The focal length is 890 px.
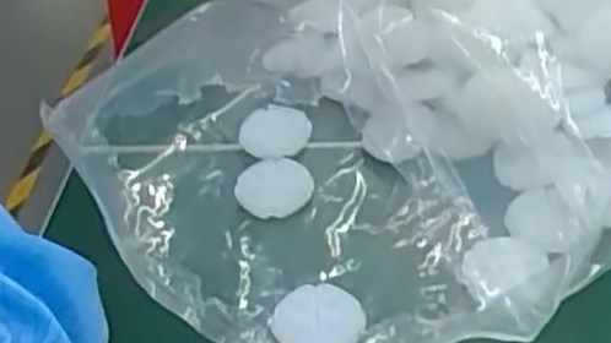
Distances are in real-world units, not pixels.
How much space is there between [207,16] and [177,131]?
0.223 feet

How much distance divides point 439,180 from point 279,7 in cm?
14.7

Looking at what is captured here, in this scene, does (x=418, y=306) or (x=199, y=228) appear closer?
(x=418, y=306)

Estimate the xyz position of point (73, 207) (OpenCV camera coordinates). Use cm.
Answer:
(-11.7, 1.8, 44.3)

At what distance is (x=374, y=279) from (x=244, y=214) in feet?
0.263

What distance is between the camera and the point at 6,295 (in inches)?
12.04

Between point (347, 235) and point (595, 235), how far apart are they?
0.358 feet

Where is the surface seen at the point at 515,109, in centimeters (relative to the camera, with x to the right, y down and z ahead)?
(10.1, -3.0, 43.1)

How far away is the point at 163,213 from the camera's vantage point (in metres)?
0.435

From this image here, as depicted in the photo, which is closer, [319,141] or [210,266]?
[210,266]

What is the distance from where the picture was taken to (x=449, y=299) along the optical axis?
36.9cm

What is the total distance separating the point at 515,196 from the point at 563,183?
22 millimetres

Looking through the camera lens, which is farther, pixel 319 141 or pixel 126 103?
pixel 319 141

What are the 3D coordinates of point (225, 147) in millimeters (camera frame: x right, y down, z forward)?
(-43, -13, 476)

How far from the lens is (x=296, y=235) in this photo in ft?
1.379

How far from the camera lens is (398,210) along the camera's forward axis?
42.5 cm

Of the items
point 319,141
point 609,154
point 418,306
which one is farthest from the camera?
point 319,141

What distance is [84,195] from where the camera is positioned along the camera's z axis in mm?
438

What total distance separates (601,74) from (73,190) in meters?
0.267

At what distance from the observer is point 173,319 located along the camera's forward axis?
38.3 cm

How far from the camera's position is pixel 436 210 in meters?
0.419

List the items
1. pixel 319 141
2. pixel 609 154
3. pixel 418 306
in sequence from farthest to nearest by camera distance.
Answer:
1. pixel 319 141
2. pixel 609 154
3. pixel 418 306

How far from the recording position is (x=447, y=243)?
401mm
